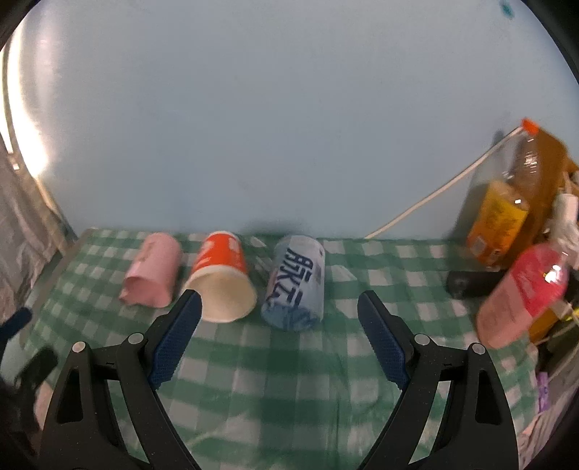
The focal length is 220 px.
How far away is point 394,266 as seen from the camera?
1.015ft

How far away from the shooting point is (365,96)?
8.75 inches

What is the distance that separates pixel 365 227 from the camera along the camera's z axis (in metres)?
0.349

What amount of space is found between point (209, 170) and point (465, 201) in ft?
1.404

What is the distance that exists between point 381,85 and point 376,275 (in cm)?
26.2

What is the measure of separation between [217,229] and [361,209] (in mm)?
252

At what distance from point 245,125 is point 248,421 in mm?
354

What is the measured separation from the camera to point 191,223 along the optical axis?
1.277 feet

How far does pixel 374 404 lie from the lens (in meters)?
0.166

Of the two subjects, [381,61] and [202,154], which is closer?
[381,61]

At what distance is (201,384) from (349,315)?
0.200 m

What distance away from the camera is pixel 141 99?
23.9cm

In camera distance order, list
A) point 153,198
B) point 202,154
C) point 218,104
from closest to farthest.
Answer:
point 218,104
point 202,154
point 153,198

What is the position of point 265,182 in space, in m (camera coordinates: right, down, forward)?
(-0.028, -0.079, 0.321)

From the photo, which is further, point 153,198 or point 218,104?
point 153,198

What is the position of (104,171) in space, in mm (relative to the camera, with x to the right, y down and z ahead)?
(-368, -133, 326)

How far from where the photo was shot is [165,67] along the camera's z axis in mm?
209

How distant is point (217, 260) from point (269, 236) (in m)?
0.150

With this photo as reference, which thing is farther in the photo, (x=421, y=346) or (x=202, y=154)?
(x=202, y=154)

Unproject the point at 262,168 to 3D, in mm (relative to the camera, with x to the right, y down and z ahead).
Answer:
(-31, -97, 307)

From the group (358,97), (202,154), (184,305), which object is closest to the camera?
(184,305)

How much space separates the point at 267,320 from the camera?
0.244 m

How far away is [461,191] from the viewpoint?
0.270 meters
